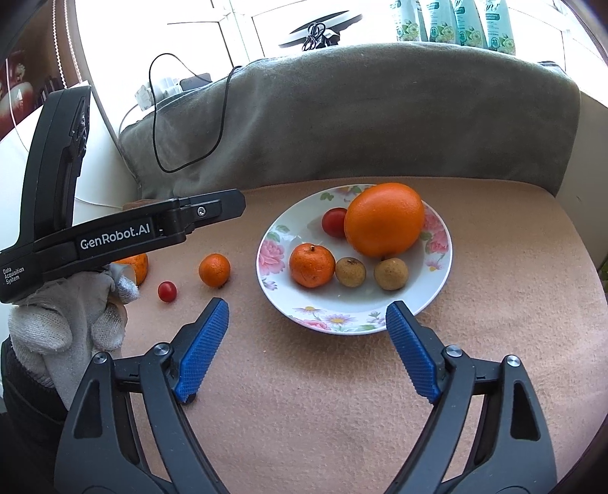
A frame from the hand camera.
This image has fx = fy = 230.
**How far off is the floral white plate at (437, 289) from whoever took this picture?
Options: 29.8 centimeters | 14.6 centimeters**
14.6 centimeters

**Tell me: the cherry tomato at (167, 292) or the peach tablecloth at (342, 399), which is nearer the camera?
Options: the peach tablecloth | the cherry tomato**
the peach tablecloth

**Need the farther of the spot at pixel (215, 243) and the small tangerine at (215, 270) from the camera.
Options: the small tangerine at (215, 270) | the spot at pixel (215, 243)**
the spot at pixel (215, 243)

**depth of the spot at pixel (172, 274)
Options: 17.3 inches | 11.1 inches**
11.1 inches

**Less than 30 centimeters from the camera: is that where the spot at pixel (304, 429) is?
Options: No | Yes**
Yes

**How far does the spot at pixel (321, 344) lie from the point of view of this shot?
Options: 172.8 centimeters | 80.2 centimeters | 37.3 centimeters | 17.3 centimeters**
17.3 centimeters

